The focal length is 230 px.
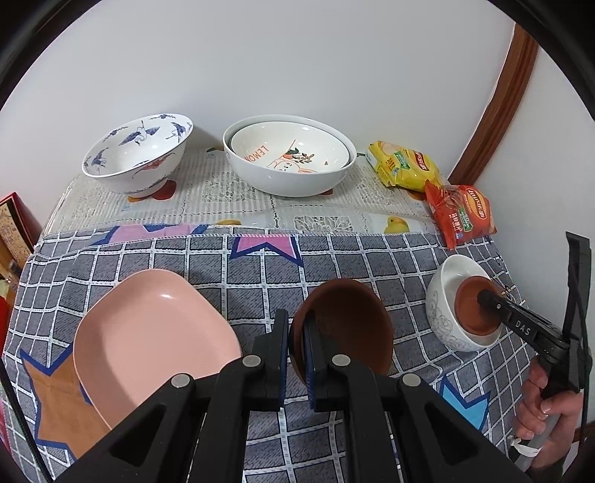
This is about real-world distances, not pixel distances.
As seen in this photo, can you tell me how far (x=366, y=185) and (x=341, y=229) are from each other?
0.14 meters

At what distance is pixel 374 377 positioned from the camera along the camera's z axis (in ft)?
0.22

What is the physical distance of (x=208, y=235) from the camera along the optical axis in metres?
0.24

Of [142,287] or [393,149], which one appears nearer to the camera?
[142,287]

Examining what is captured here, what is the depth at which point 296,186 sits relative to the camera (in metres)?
0.27

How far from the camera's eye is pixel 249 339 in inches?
7.78

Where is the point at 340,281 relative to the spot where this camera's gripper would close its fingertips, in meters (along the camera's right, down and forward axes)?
(0.026, -0.022, -0.006)

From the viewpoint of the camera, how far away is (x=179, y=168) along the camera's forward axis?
332mm

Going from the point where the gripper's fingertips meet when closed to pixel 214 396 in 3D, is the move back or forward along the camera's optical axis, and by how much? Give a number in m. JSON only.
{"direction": "back", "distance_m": 0.073}

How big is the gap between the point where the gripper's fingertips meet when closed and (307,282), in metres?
0.12

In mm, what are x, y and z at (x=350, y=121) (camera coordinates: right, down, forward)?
(113, -275, 388)

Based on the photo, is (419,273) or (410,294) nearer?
(410,294)

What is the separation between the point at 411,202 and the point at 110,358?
494mm

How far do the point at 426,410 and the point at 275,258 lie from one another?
0.719 feet

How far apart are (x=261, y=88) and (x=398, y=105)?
0.28 meters

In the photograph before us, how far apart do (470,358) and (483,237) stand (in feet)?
0.95

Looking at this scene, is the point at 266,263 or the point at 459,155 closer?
the point at 266,263

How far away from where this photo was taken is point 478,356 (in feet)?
0.71

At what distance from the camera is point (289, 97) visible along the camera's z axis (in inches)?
13.08

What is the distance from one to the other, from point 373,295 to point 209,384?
10.1 cm

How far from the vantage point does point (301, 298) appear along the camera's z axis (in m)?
0.23

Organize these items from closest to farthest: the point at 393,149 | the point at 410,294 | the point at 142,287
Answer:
the point at 142,287
the point at 410,294
the point at 393,149

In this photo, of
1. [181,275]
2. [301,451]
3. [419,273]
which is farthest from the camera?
[419,273]

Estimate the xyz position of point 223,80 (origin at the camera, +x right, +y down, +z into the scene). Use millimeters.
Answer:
(-117, -296, 282)

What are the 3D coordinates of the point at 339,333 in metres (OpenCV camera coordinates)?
(0.028, 0.045, 0.131)

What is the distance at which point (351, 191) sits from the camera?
1.174ft

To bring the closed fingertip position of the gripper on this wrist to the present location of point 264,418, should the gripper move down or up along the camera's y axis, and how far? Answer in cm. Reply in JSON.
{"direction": "down", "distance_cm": 9.6}
